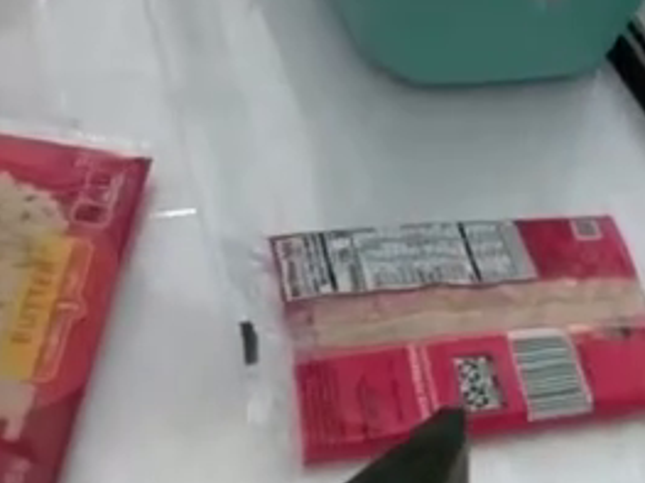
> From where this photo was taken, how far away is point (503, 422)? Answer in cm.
From the viewpoint of this photo, point (503, 422) is 29.1 cm away.
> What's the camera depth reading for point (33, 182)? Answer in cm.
In this image, the depth of point (33, 182) is roughly 34.0 cm.
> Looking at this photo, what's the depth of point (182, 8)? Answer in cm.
Along the camera's viewing axis, point (182, 8) is 43.5 cm out.
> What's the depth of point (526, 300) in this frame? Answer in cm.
The depth of point (526, 300) is 32.2 cm.
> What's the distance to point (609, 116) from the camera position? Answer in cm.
The camera sees point (609, 116) at a depth of 42.4 cm.
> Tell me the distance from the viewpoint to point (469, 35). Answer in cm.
Point (469, 35) has a depth from the camera of 38.4 cm.
